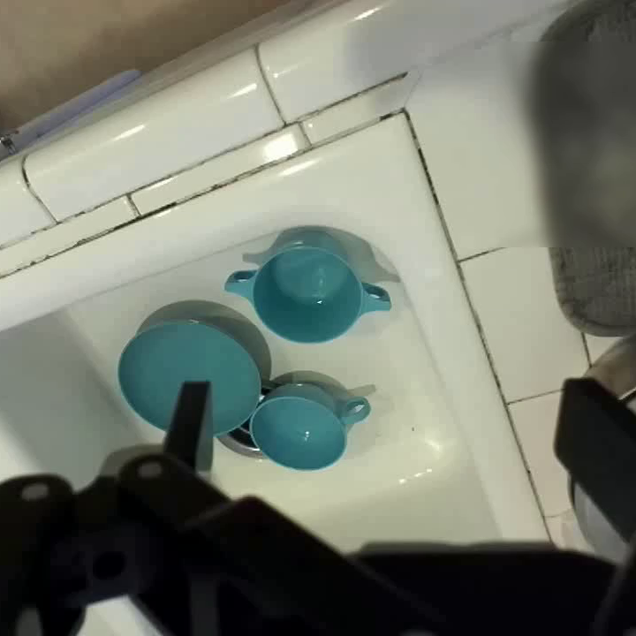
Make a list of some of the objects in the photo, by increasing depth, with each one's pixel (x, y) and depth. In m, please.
- teal cup: [308, 291], 0.625 m
- teal plate: [154, 367], 0.683 m
- teal cup: [297, 426], 0.711 m
- metal sink drain: [240, 441], 0.758 m

